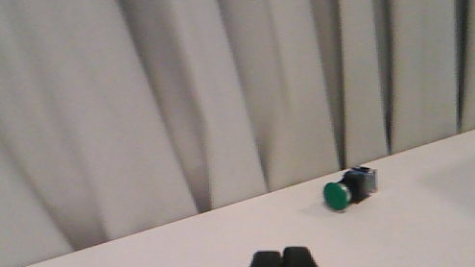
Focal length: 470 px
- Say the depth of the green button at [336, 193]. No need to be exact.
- 58 centimeters
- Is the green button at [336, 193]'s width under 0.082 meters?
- Yep
